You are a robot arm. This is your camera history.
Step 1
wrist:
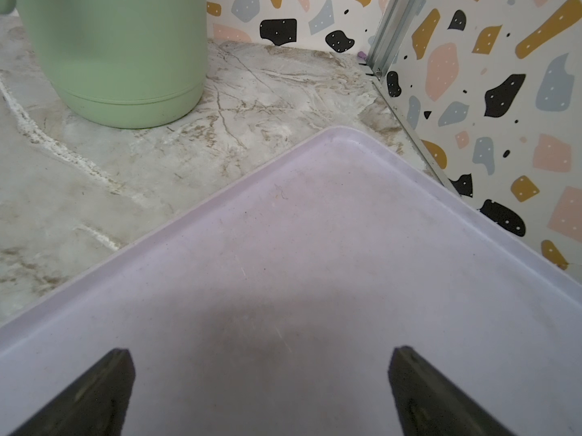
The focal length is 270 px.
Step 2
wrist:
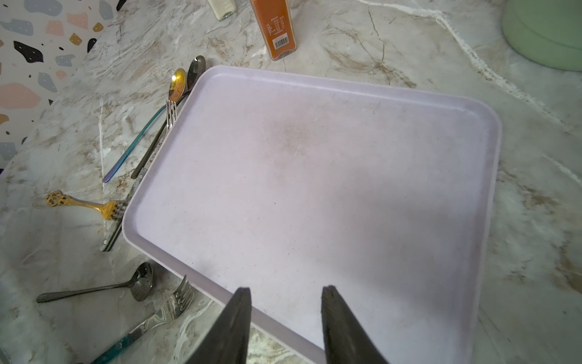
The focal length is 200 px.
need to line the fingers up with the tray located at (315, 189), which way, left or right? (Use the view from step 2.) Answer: Right
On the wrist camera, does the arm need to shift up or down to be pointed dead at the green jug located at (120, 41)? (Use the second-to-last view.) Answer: Up
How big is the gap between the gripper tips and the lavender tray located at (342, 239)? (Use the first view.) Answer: 4.9 inches
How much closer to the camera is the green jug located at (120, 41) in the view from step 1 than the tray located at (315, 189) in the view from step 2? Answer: 2.0 inches
